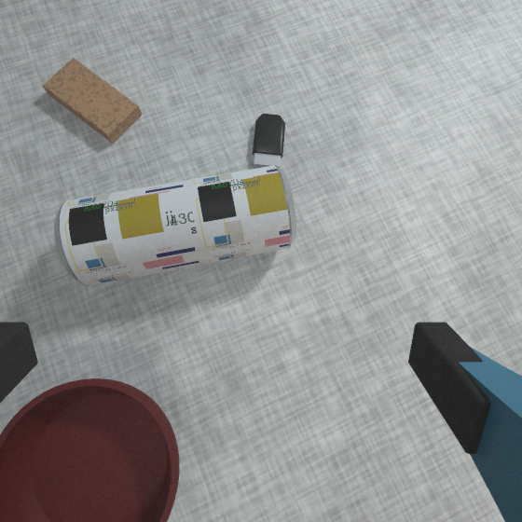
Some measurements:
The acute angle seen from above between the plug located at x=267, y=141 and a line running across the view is 85°.
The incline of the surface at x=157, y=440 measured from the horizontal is 0°.
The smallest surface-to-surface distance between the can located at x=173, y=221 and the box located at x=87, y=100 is 6 cm.
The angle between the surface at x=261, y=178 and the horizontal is 25°.
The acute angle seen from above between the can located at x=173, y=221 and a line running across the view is 12°.
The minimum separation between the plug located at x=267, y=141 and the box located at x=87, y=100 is 9 cm.
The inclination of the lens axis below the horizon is 77°.
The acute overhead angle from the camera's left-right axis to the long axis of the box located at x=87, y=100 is 38°.
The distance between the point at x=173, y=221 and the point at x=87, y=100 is 14 cm.
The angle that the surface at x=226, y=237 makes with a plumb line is 45°.
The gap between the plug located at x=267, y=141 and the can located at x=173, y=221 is 2 cm.
